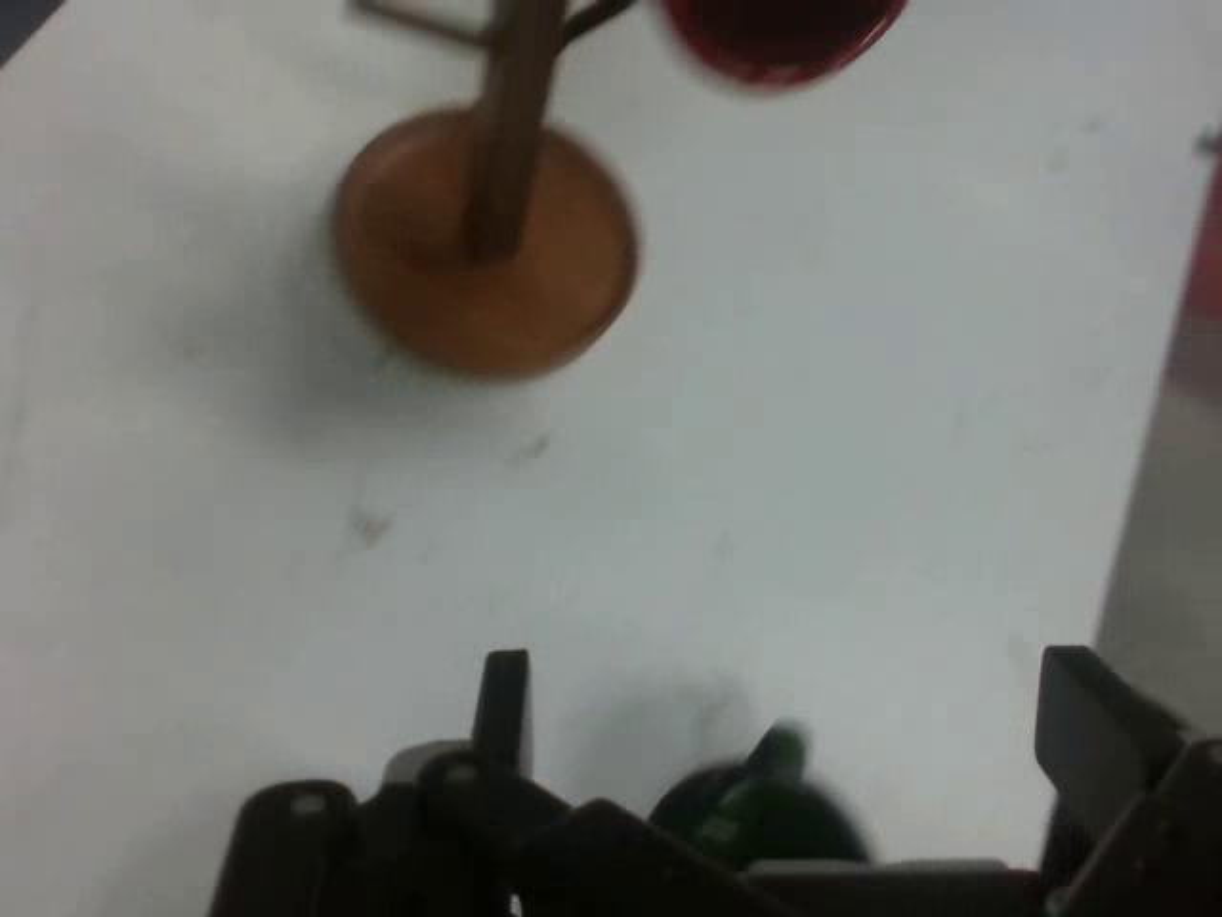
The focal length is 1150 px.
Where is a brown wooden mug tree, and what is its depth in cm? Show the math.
Pixel: (485, 237)
Endpoints: (340, 187), (615, 187)
Size in pixels = 615 − 340 = 275 px
True size ≈ 13.7 cm
Distance = focal length × true size ÷ size in pixels = 1150 × 13.7 ÷ 275 = 57.3 cm
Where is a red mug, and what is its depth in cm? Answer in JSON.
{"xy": [760, 42], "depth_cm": 38.2}
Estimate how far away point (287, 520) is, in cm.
50.1
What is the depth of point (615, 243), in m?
0.582
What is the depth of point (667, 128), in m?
0.633
